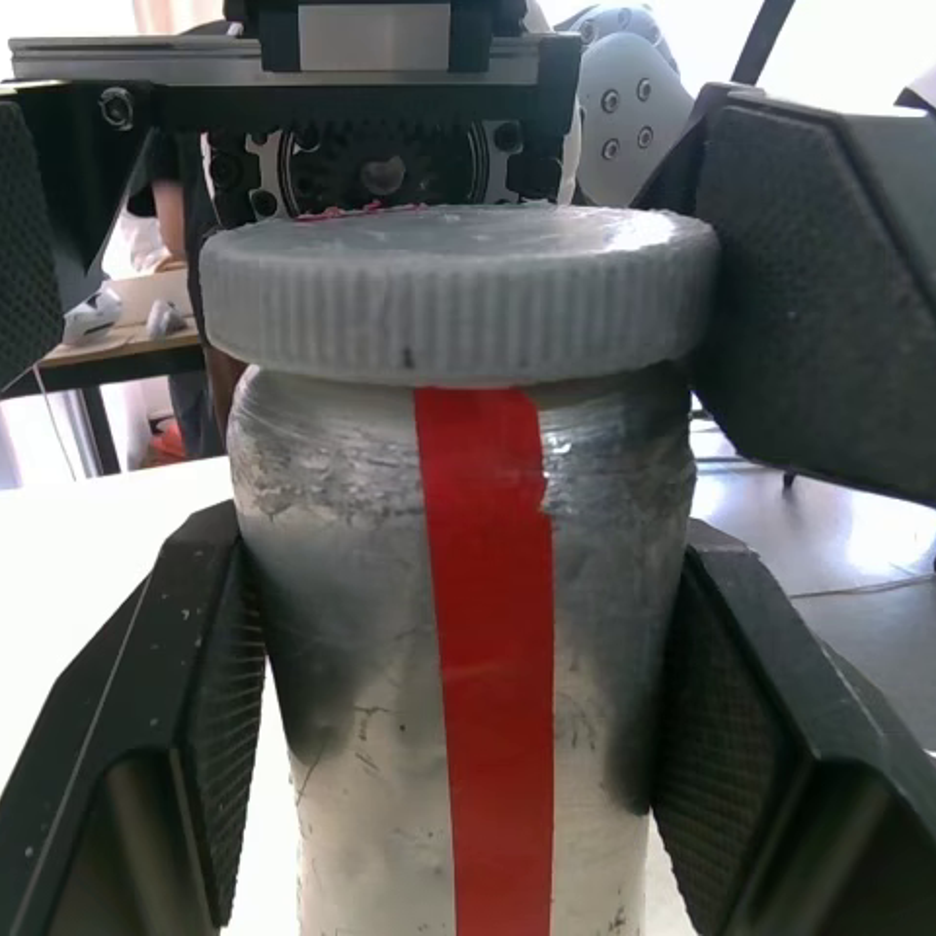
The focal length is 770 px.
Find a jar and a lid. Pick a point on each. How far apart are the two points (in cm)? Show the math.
Jar: pixel (461, 646), depth ~ 6.7 cm
Lid: pixel (461, 293), depth ~ 5.7 cm
Gap in the image plane ~ 2.8 cm
Depth gap = 6.7 - 5.7 = 1.0 cm
Total distance = sqrt(gap in the image plane**2 + depth gap**2) = sqrt(2.8**2 + 1.0**2) = 3.0 cm
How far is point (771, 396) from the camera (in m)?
0.06
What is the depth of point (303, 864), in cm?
9.0
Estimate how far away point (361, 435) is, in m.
0.06
